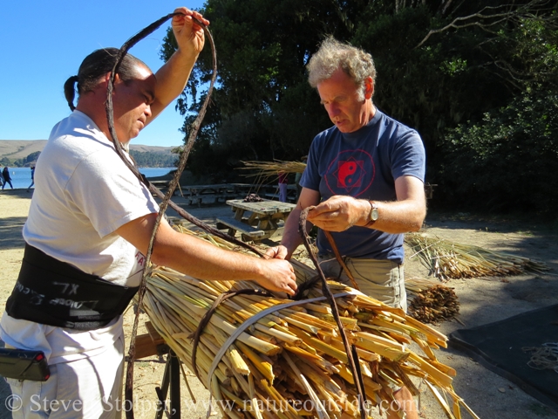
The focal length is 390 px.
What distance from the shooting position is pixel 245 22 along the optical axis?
15.1 meters

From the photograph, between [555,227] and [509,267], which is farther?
[555,227]

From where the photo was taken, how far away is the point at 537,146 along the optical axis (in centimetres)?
926

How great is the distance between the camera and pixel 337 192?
191 centimetres

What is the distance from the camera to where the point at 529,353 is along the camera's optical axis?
3.10m

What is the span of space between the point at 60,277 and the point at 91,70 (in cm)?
70

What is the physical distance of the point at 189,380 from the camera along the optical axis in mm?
2963

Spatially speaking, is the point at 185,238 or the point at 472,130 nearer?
the point at 185,238

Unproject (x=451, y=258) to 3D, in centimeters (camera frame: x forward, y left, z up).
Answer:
(545, -242, -69)

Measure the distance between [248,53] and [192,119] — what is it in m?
7.06

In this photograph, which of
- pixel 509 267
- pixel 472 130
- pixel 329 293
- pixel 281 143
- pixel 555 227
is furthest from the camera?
pixel 281 143

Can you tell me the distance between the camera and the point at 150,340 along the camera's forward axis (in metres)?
1.77

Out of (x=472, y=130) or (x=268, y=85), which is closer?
(x=472, y=130)

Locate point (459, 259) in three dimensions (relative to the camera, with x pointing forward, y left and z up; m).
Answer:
(5.50, -2.57, -0.71)

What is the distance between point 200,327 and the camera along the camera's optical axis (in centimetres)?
134

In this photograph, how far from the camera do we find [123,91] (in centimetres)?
134

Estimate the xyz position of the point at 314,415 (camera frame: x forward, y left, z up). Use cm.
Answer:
(110, -10, -58)

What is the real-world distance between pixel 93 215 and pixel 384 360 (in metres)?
1.00

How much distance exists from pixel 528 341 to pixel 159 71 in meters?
3.53

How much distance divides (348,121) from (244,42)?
46.8 ft

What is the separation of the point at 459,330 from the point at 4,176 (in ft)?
88.7

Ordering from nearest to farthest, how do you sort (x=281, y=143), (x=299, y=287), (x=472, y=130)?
(x=299, y=287) < (x=472, y=130) < (x=281, y=143)

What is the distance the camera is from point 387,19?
1110 centimetres
